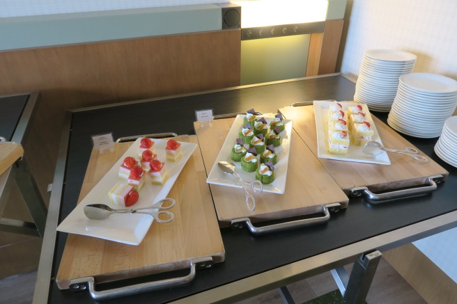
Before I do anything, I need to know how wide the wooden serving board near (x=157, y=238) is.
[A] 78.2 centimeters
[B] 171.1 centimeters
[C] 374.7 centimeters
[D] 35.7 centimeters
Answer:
D
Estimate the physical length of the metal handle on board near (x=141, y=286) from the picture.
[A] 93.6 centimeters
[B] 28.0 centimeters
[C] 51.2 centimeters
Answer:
B
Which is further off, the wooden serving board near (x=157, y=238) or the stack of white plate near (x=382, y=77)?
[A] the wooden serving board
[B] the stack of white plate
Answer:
B
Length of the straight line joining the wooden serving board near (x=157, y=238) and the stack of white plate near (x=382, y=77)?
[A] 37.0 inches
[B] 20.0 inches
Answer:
A
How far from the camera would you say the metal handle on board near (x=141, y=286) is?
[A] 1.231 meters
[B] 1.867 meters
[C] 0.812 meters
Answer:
C
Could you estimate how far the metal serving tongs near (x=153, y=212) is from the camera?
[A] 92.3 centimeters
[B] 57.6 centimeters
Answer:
A
